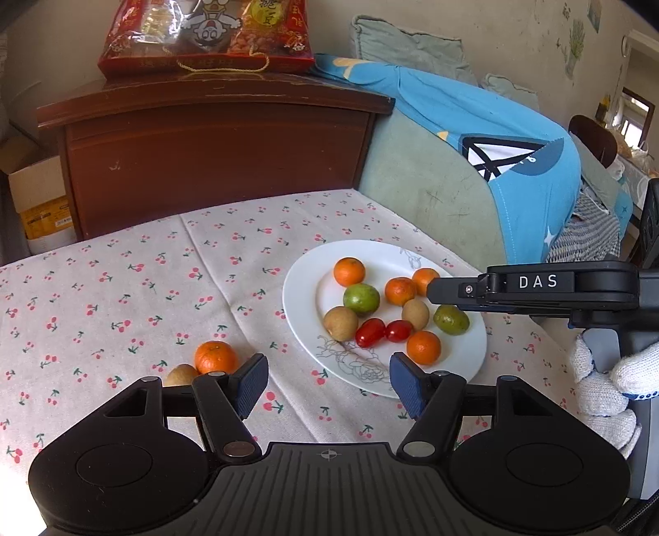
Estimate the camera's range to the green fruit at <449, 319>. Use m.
Looks like 0.272 meters.
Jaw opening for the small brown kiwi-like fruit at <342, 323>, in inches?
It's about 1.1 inches across.
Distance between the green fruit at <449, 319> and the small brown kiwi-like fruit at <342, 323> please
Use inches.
Estimated: 4.2 inches.
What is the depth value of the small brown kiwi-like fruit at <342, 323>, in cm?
24.0 centimeters or so.
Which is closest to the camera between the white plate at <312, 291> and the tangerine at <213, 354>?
The tangerine is closer.
